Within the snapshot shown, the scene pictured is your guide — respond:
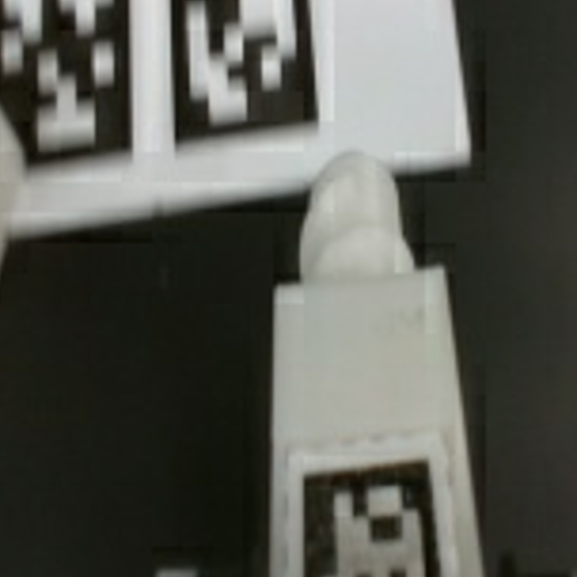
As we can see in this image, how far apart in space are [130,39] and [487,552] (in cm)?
14.8

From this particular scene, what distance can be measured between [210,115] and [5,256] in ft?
0.222

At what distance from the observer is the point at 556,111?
0.652ft

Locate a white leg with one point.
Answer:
(366, 415)

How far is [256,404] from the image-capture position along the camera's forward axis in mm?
184

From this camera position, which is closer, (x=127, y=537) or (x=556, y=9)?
(x=127, y=537)

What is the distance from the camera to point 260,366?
0.186 meters

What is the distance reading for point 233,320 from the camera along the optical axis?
189 millimetres

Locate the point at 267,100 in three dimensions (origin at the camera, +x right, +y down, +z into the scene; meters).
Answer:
(-0.007, -0.036, 0.203)

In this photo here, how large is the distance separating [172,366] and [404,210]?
79 millimetres

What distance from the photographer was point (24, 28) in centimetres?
20.9

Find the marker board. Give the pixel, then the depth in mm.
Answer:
(214, 70), 205 mm

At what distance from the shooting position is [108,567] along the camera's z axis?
0.580 feet

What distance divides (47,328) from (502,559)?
14.3 cm

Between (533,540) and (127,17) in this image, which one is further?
(127,17)

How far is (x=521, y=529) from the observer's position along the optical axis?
17.4 centimetres

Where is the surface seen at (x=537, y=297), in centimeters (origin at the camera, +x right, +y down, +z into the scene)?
(8.0, 0.2, 18.7)

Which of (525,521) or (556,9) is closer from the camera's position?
(525,521)

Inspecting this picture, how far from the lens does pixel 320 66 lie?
0.205 meters
